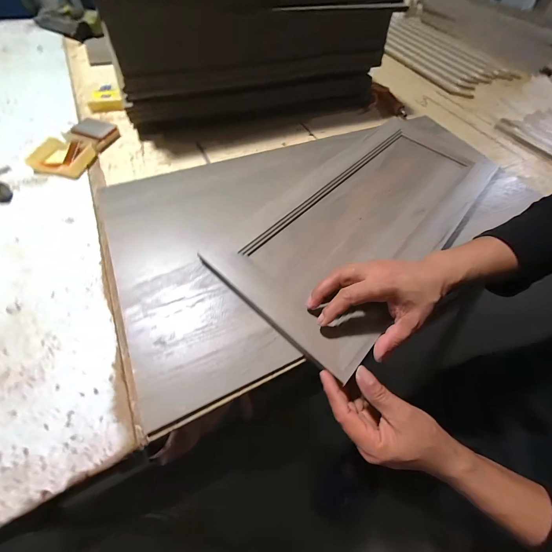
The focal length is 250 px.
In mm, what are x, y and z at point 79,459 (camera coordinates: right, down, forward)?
(-176, 165, 223)

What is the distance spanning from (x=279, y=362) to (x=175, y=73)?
0.49 meters

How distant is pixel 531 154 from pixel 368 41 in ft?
1.40

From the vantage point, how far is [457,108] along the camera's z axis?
643 millimetres

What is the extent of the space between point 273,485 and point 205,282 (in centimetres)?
96.9

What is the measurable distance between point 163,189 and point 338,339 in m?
0.35

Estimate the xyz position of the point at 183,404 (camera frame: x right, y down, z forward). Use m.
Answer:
(-0.092, 0.128, 0.249)

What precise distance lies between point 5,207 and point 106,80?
0.40 metres

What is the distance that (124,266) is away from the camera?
0.33m

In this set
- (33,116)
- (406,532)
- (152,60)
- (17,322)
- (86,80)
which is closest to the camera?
(17,322)

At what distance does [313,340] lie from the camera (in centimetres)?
27.4

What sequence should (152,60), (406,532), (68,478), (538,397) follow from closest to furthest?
1. (68,478)
2. (152,60)
3. (538,397)
4. (406,532)

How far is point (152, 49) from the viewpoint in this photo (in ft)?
1.25

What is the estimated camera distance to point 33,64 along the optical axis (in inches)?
23.24

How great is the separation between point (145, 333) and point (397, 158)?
0.52 metres

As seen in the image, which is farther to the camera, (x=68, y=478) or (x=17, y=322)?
(x=17, y=322)

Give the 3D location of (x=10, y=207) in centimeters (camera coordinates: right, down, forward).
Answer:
(-38.7, -10.0, 36.3)

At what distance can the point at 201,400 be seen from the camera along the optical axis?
0.25m

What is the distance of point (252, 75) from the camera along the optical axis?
1.533 ft

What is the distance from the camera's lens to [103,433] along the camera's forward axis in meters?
0.23

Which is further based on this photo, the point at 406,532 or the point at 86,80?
the point at 406,532

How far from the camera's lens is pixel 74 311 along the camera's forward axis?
0.959 ft

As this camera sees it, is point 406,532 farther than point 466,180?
Yes
